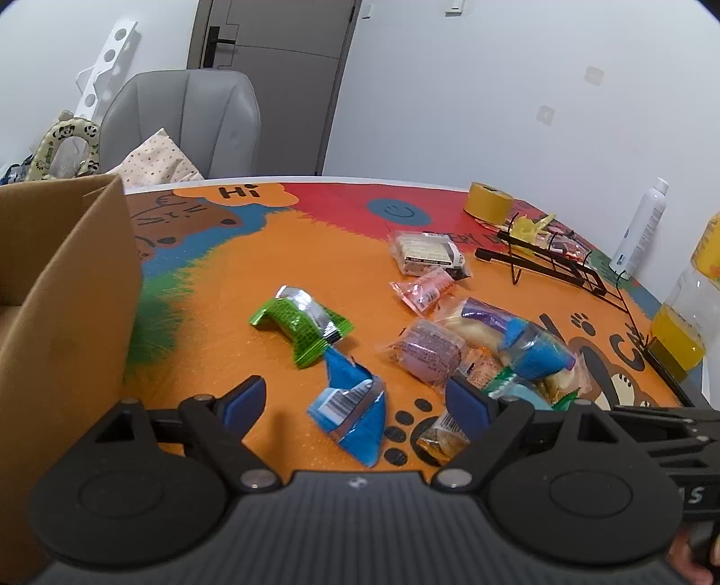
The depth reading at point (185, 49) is 1.169 meters.
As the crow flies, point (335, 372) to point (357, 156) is 1.657 meters.
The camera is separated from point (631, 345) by 0.331 meters.
